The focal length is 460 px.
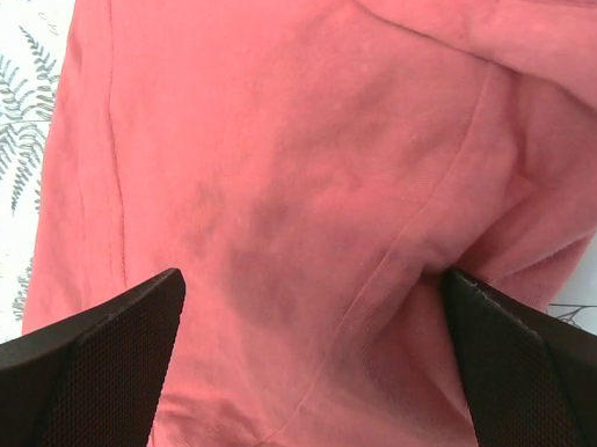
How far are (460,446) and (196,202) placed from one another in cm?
12.8

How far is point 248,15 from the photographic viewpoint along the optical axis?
0.536 feet

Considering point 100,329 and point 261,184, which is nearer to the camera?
point 100,329

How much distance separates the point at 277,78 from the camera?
0.159 metres

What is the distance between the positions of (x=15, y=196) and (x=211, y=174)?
0.146 metres

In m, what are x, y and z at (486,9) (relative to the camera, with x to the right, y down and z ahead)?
(0.053, -0.060, 0.124)

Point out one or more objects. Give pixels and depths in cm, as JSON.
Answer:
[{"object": "cloth", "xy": [292, 169], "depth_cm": 15.8}]

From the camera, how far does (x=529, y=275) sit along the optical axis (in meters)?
0.134

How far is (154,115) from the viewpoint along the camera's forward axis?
192mm

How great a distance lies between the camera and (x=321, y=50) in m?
0.150

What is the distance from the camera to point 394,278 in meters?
0.143

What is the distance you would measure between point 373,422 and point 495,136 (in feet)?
0.330

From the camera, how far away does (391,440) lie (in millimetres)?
152

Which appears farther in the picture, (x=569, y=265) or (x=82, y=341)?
(x=569, y=265)

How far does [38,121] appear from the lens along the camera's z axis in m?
0.242

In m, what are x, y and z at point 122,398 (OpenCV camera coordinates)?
(-0.039, 0.039, 0.103)

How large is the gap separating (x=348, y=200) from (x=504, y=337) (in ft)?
0.218

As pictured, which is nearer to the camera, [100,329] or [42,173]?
[100,329]
